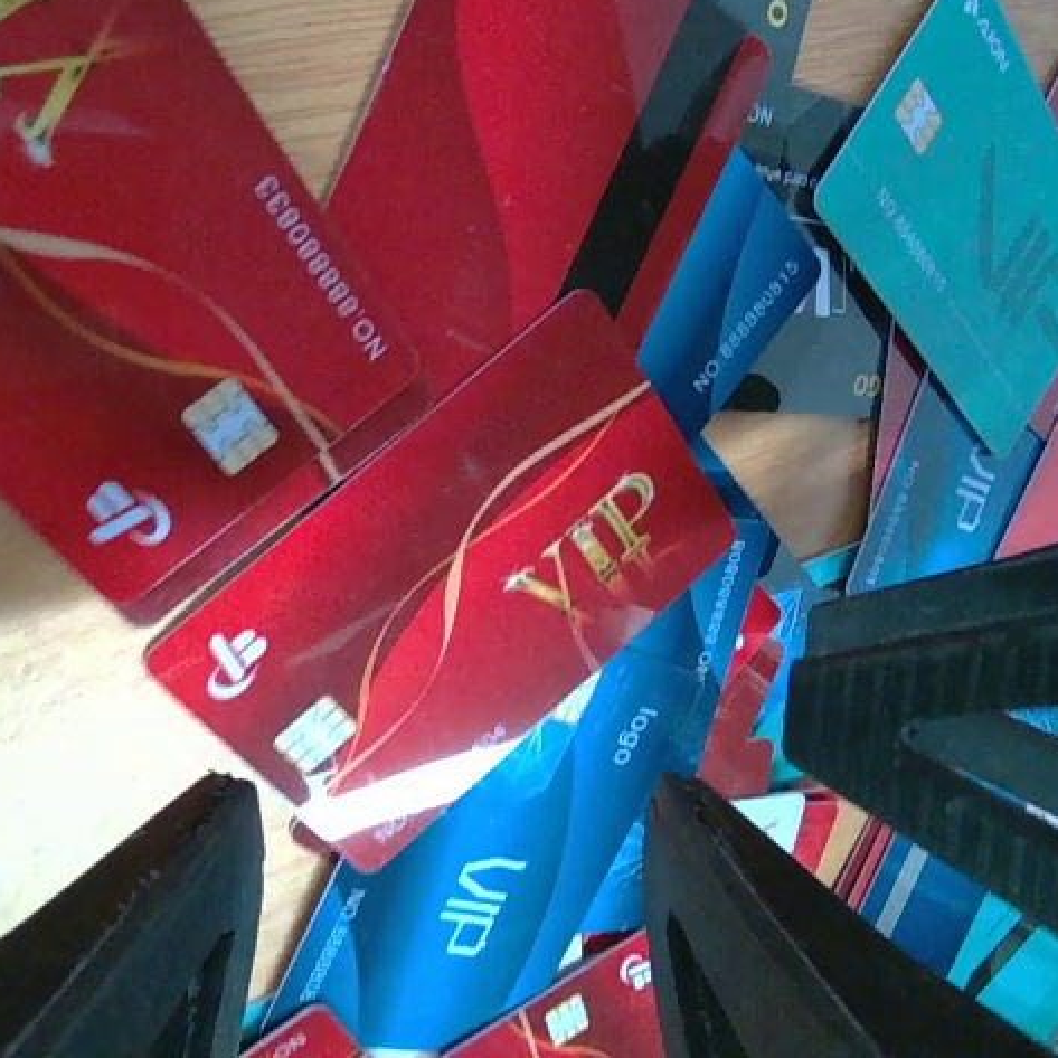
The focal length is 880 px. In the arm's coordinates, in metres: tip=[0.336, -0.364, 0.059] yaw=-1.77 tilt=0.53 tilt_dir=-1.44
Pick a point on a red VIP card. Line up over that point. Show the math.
Red VIP card: pixel (401, 638)
Spot straight below the gripper: (319, 671)
Gap right in the picture ≈ 0.013 m
Gap up in the picture ≈ 0.004 m
Picture right, in the arm's axes = (cos(yaw), sin(yaw)) = (cos(-1.77), sin(-1.77)) = (-0.198, -0.980)
Picture up, in the arm's axes = (-sin(yaw), cos(yaw)) = (0.980, -0.198)
Move = gap right * picture right + gap up * picture up = 0.013 * (-0.198, -0.980) + 0.004 * (0.980, -0.198) = (0.001, -0.014) m
New position = tip + move = (0.336, -0.364) + (0.001, -0.014) = (0.337, -0.378) m
Length of the move = sqrt(0.001^2 + (-0.014)^2) = 0.014 m
Lined up before moving (within 0.02 m)? 0.014 < 0.02, so yes
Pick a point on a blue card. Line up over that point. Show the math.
Blue card: pixel (750, 265)
Spot straight below the gripper: (319, 671)
Gap right in the picture ≈ 0.074 m
Gap up in the picture ≈ 0.059 m
Picture right, in the arm's axes = (cos(yaw), sin(yaw)) = (cos(-1.77), sin(-1.77)) = (-0.198, -0.980)
Picture up, in the arm's axes = (-sin(yaw), cos(yaw)) = (0.980, -0.198)
Move = gap right * picture right + gap up * picture up = 0.074 * (-0.198, -0.980) + 0.059 * (0.980, -0.198) = (0.043, -0.084) m
New position = tip + move = (0.336, -0.364) + (0.043, -0.084) = (0.379, -0.448) m
Length of the move = sqrt(0.043^2 + (-0.084)^2) = 0.094 m
Lined up before moving (within 0.02 m)? 0.094 >= 0.02, so no
